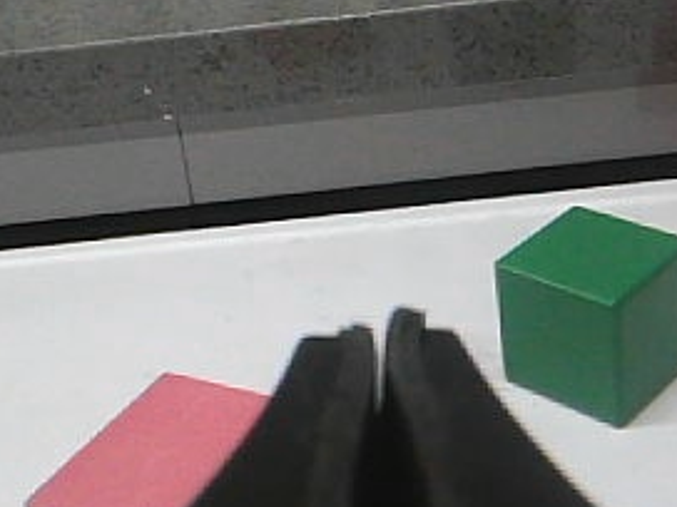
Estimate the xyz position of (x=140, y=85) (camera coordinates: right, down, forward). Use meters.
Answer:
(-0.087, -0.074, 0.533)

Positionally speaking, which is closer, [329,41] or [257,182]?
[329,41]

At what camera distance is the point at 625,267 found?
40.3 centimetres

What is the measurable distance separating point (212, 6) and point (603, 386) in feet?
0.84

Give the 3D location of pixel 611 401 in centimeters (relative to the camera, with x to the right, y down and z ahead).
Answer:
(9.0, 4.8, 40.7)

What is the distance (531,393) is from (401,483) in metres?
0.34

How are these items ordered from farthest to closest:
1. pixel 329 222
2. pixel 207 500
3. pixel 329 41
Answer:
1. pixel 329 222
2. pixel 329 41
3. pixel 207 500

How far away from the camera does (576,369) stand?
0.41 m

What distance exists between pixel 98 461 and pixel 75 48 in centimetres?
24.3

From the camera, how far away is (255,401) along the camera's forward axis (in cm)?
34.6

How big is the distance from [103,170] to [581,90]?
0.22 metres

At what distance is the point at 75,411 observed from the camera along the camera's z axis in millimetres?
461

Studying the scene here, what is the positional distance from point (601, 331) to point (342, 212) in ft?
0.69

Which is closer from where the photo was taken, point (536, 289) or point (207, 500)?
point (207, 500)

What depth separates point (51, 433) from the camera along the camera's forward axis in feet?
1.48

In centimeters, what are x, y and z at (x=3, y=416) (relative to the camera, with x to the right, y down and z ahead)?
(-12.3, 5.9, 46.4)

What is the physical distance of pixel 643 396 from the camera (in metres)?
0.41

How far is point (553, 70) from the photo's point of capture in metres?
0.53

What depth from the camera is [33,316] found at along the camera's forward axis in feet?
1.71

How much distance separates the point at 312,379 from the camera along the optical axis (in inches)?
4.42

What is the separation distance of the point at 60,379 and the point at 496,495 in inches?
16.17

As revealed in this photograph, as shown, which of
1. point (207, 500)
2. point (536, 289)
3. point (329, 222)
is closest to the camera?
point (207, 500)

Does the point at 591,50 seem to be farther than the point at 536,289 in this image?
Yes
